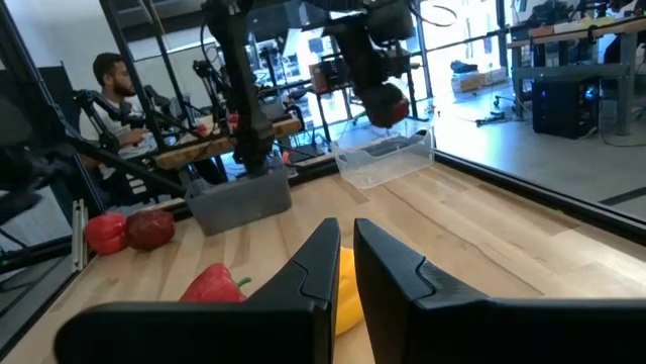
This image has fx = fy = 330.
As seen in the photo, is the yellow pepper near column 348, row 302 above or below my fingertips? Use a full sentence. In the photo, the yellow pepper near column 348, row 302 is below the fingertips.
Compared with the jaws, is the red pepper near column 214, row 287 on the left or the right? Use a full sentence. To bring the tool in line with the red pepper near column 214, row 287, nudge it left.
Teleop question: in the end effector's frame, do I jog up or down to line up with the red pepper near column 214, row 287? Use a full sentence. In the end effector's frame, the vertical direction toward the red pepper near column 214, row 287 is down.
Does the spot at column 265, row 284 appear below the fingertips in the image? Yes.
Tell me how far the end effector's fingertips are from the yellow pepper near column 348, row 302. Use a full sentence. Measured at the fingertips, my distance to the yellow pepper near column 348, row 302 is 22.5 centimetres.
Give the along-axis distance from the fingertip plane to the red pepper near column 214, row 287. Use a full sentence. The remaining forward travel before the fingers are even with the red pepper near column 214, row 287 is 18.9 centimetres.
